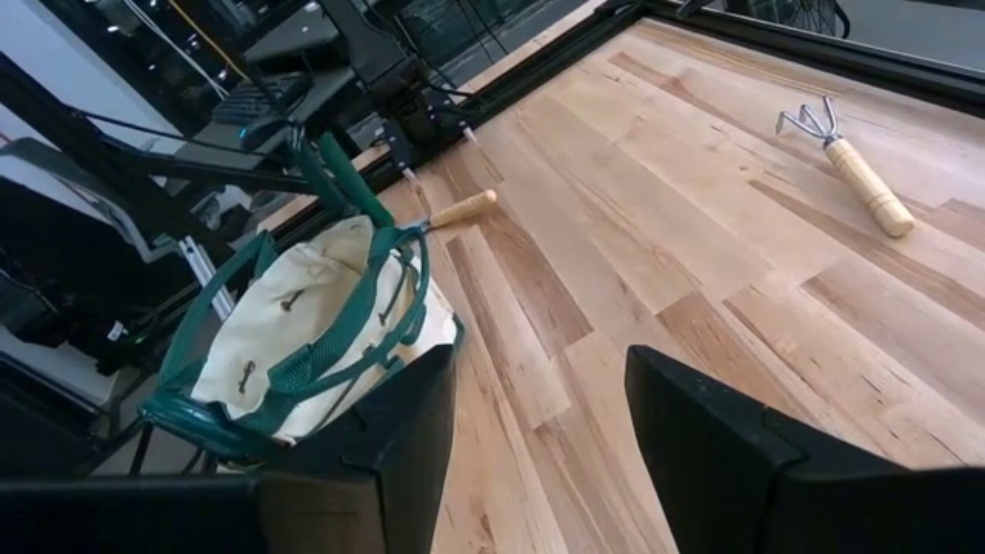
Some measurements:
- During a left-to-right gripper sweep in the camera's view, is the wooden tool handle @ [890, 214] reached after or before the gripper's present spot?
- After
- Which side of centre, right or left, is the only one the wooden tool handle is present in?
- Right
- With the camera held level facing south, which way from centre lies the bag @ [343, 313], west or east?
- East
